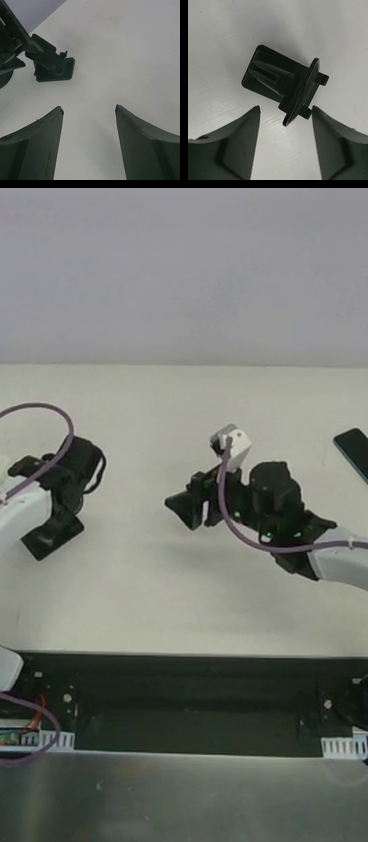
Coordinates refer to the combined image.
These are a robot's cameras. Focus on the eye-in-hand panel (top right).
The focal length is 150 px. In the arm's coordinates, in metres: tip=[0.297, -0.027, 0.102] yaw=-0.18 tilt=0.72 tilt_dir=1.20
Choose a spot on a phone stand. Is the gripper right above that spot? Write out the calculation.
Phone stand: pixel (279, 84)
Spot straight below the gripper: (285, 109)
Error right in the picture: about -0.003 m
Error up in the picture: about 0.023 m
Picture right, in the arm's axes = (cos(yaw), sin(yaw)) = (cos(-0.18), sin(-0.18)) = (0.984, -0.179)
Picture up, in the arm's axes = (-sin(yaw), cos(yaw)) = (0.179, 0.984)
Move = error right * picture right + error up * picture up = -0.003 * (0.984, -0.179) + 0.023 * (0.179, 0.984) = (0.001, 0.023) m
Target = tip + move = (0.297, -0.027) + (0.001, 0.023) = (0.298, -0.004) m
Length of the move = sqrt(0.001^2 + 0.023^2) = 0.023 m
Lined up (within 0.02 m)? 0.023 >= 0.02, so no
